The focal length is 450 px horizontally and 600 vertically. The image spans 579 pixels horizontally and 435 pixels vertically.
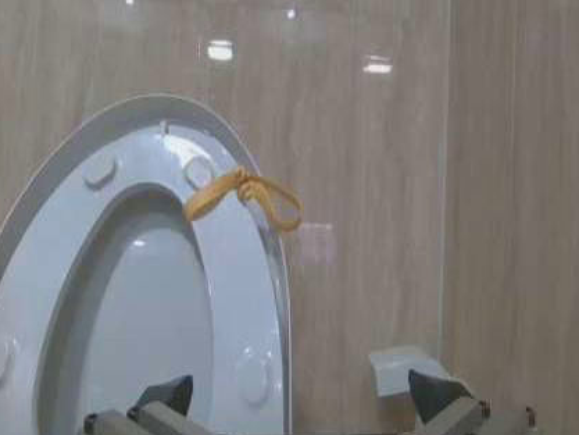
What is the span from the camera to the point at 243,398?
1.611ft

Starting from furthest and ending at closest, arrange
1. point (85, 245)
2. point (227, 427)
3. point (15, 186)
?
point (15, 186) > point (85, 245) > point (227, 427)

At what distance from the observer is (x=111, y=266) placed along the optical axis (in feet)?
1.944

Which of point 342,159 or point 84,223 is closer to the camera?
point 84,223

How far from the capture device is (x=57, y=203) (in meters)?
0.583

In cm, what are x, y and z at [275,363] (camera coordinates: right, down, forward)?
(-1.6, 12.3, 50.1)

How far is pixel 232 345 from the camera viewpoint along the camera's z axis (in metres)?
0.512

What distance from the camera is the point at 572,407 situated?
1.472 ft

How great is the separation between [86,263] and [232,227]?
193 millimetres

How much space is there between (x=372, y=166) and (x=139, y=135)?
0.440 meters

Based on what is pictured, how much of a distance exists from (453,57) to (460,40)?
3.0 cm

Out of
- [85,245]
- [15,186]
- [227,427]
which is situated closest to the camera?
[227,427]

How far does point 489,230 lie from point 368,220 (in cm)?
23.9

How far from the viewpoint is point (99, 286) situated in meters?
0.583

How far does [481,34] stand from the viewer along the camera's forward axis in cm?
74.8

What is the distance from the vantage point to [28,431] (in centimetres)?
48.8

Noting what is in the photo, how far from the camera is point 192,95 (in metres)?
0.878

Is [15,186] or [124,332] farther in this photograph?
[15,186]

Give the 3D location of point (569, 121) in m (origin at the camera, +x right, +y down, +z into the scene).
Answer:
(0.306, -0.078, 0.494)

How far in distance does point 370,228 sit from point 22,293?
1.882 feet

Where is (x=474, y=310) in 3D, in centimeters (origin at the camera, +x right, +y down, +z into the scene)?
(28.9, 10.9, 70.0)

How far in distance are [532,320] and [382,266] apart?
331 millimetres
